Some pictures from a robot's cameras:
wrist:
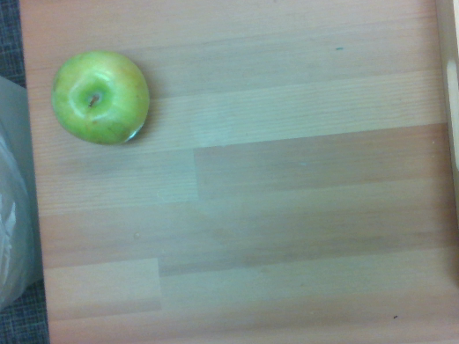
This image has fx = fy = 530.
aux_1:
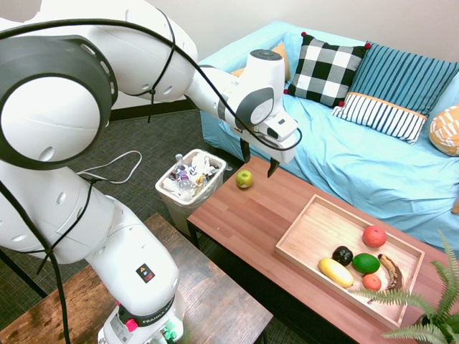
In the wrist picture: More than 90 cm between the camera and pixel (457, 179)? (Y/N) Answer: N
